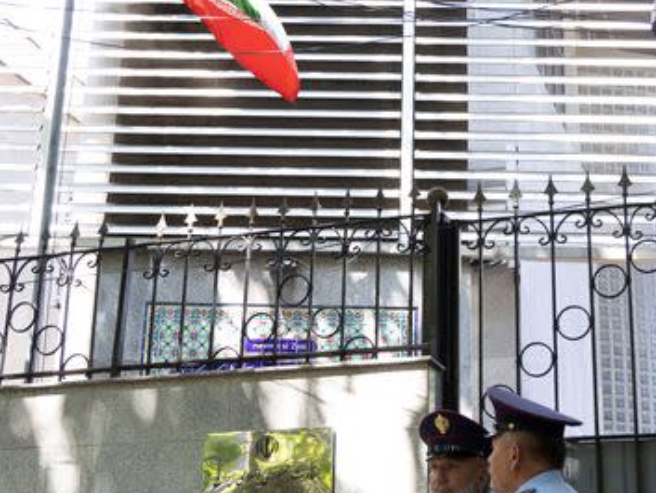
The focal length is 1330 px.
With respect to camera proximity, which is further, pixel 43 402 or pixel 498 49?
pixel 498 49

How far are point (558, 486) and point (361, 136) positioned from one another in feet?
23.8

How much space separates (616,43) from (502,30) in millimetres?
957

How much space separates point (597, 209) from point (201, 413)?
90.2 inches

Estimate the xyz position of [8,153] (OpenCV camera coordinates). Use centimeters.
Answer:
(-289, -84, 1197)

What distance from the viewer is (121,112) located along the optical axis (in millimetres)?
10938

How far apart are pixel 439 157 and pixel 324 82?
1.27 meters

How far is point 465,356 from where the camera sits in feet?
25.9

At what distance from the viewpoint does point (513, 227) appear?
6.92 meters

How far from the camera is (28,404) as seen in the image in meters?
7.39

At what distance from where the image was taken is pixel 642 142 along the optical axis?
437 inches

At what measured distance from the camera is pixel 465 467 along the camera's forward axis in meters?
4.93

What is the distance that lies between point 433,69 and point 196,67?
81.0 inches

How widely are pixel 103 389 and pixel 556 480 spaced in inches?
145

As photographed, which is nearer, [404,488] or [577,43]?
[404,488]

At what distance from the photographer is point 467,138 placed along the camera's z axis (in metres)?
11.1

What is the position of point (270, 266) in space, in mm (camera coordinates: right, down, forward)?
(-337, 119, 7773)

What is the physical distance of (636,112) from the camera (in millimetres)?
12263

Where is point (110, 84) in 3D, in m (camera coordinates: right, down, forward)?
(-1.90, -1.42, 11.63)

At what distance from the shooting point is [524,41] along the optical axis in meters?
11.4
